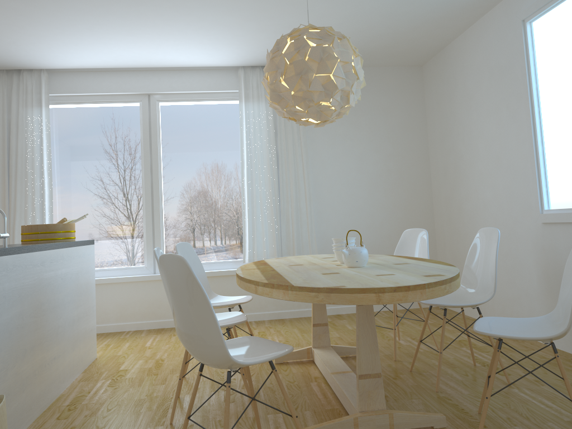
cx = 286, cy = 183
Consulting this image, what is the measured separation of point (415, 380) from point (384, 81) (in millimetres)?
3505

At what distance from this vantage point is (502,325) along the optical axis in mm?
2344

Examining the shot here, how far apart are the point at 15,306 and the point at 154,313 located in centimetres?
265

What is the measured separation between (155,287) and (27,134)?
2.01m

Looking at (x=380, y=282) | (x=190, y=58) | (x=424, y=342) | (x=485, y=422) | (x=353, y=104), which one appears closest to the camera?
(x=380, y=282)

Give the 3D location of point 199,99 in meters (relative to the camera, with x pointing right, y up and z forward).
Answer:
(-0.94, 0.91, 5.39)

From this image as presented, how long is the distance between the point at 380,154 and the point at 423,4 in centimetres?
188

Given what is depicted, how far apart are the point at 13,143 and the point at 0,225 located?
82 centimetres

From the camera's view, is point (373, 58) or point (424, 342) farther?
point (373, 58)

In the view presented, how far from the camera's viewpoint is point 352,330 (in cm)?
448

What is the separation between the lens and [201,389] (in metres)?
3.06

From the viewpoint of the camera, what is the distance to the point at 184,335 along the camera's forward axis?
2002 mm

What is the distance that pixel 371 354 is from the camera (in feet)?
7.70

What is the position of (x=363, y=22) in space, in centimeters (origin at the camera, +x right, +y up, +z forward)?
(67, 140, 431)

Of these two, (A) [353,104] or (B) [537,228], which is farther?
(B) [537,228]

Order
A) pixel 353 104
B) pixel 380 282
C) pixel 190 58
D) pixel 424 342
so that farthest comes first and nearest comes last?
pixel 190 58 > pixel 424 342 > pixel 353 104 > pixel 380 282

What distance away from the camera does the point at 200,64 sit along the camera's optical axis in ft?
17.0

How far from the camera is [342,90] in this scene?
9.47ft

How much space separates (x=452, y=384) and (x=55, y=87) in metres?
4.60

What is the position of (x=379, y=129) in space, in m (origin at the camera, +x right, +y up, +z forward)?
(1.04, 0.60, 5.52)

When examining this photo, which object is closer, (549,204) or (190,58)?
(549,204)

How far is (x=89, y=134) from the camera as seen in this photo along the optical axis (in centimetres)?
523

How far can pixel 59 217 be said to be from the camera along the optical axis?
5.12m
